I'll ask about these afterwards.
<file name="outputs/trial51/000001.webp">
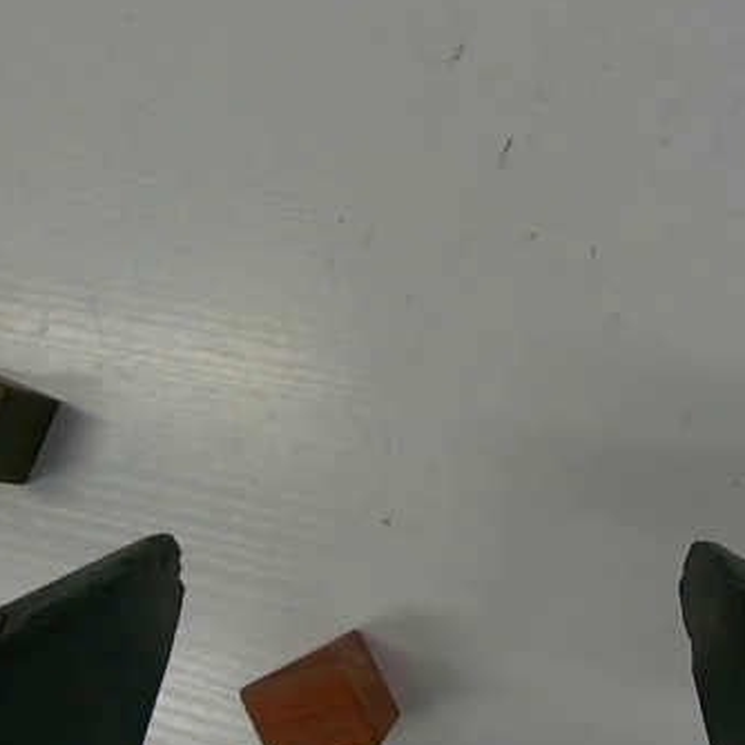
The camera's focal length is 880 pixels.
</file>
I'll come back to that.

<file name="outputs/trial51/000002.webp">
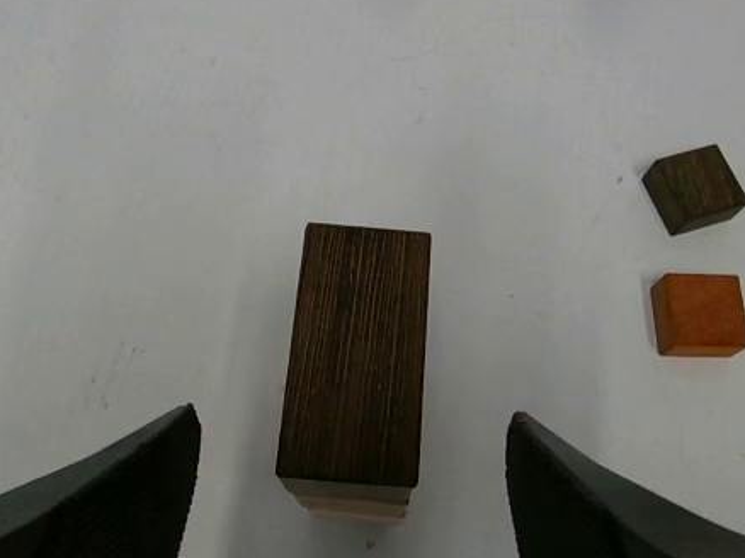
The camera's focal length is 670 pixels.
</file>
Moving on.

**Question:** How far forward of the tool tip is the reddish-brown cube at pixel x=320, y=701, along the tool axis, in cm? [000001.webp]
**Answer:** 1.8 cm

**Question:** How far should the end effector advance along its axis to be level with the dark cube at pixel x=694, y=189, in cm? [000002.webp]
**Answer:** 14.1 cm

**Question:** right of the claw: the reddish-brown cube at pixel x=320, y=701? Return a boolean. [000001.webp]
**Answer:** False

